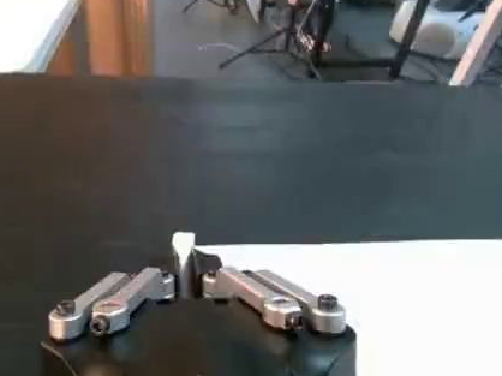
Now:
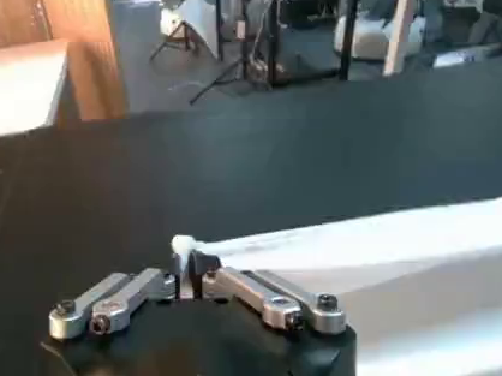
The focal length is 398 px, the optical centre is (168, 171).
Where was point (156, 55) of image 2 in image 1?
[191, 7]
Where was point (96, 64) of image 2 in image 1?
[123, 1]
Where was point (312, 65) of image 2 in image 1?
[362, 50]
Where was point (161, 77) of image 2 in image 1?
[192, 32]
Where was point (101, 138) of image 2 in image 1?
[106, 111]
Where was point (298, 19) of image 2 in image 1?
out of view
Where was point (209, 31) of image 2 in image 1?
out of view
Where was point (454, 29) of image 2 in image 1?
out of view
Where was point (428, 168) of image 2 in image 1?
out of view
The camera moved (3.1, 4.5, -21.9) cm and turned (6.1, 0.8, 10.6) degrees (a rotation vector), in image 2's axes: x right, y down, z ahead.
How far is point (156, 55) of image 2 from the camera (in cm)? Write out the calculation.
In image 1: (191, 7)
Lens distortion: small
Without the rotation = (191, 7) rotated by (-6.1, -0.8, -10.6) degrees = (159, 54)
Disparity in x = 159 − 156 = 3 px, too small to triangulate
Depth by eye ≈ 366.3 cm
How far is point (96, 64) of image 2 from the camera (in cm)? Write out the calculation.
In image 1: (123, 1)
Lens distortion: small
Without the rotation = (123, 1) rotated by (-6.1, -0.8, -10.6) degrees = (94, 60)
Disparity in y = 60 − 64 = -4 px, too small to triangulate
Depth by eye ≈ 112.3 cm
